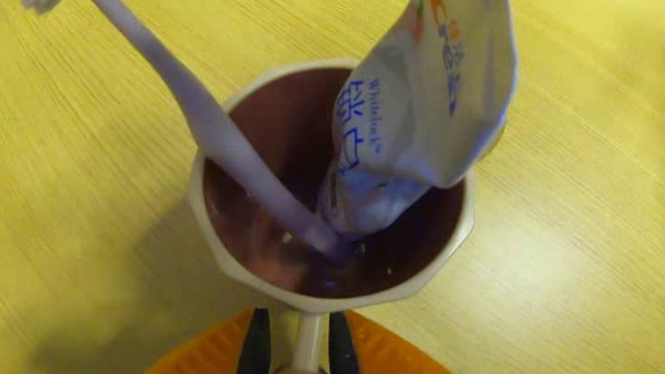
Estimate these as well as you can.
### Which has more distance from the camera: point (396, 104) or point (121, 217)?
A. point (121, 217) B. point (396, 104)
A. point (121, 217)

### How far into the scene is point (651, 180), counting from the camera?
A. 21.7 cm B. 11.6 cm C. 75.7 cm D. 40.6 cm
A. 21.7 cm

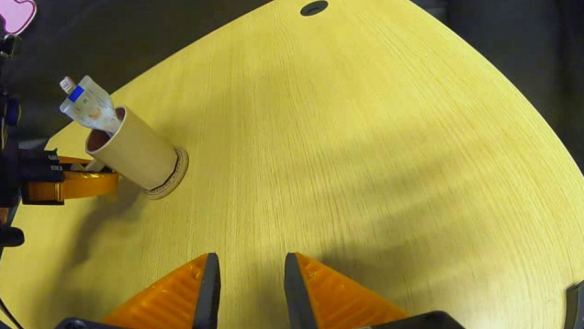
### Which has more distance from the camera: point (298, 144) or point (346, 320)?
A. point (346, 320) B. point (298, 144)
B. point (298, 144)

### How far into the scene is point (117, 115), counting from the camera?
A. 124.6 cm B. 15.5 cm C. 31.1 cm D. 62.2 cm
C. 31.1 cm

